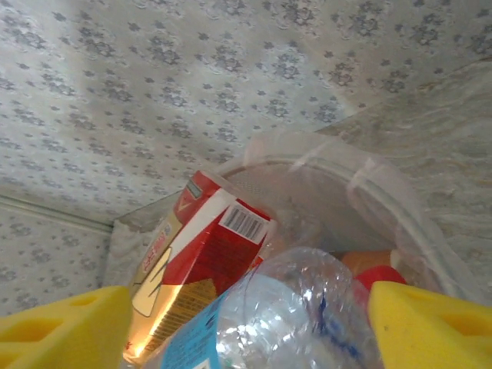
Give the distance from the end effector fingertips to the red cap. Report lengths in meters. Round it. Number only. -> 0.10
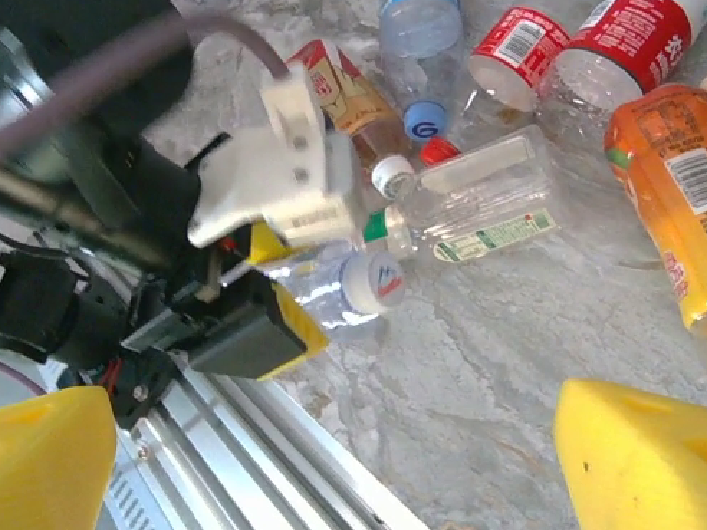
Give the distance from the end effector fingertips to the orange-label bottle located at (678, 160). Report lengths in meters. Round it. Number only. -> 0.27
